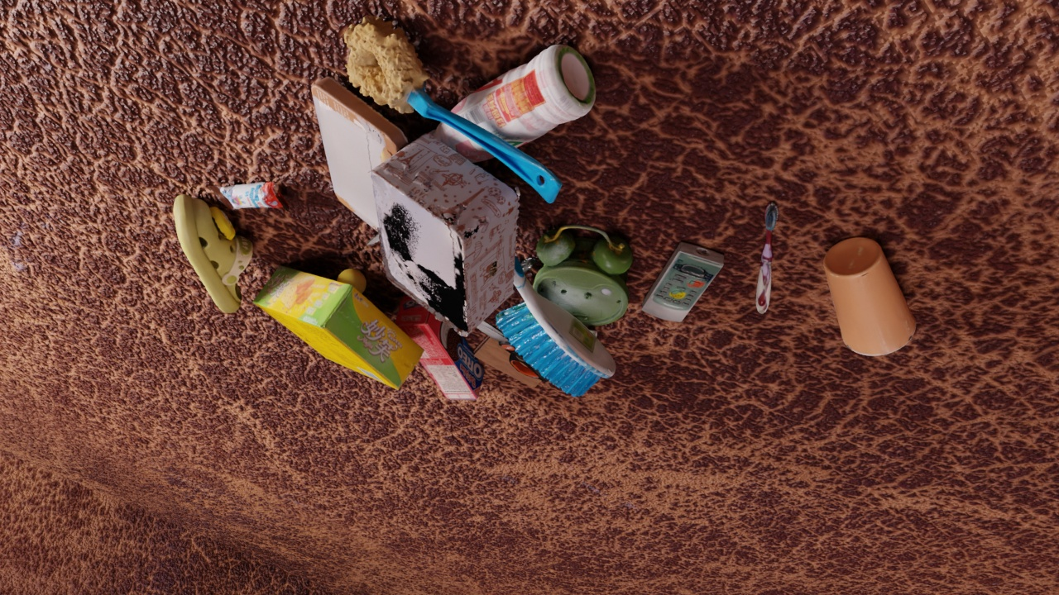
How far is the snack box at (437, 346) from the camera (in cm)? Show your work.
Opposite edges: (403, 300), (477, 397)
Real size across the line of sight: about 18.2 cm
Apparent size = sqrt((477 - 403)^2 + (397 - 300)^2) = 122 px
Focal length: about 760 px
Depth = focal length * real size / apparent size = 760 * 18.2 / 122 = 113.4 cm
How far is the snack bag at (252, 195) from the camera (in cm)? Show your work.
Opposite edges: (220, 195), (280, 195)
Real size across the line of sight: about 7.5 cm
Apparent size = 280 - 220 = 60 px
Depth = focal length * real size / apparent size = 760 * 7.5 / 60 = 95.0 cm
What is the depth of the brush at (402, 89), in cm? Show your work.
Opposite edges: (358, 23), (549, 202)
Real size across the line of sight: about 24.3 cm
Apparent size = sqrt((549 - 358)^2 + (202 - 23)^2) = 262 px
Depth = focal length * real size / apparent size = 760 * 24.3 / 262 = 70.5 cm
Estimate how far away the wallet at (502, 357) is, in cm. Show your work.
Opposite edges: (481, 322), (535, 386)
Real size across the line of sight: about 12.6 cm
Apparent size = sqrt((535 - 481)^2 + (386 - 322)^2) = 84 px
Depth = focal length * real size / apparent size = 760 * 12.6 / 84 = 114.0 cm
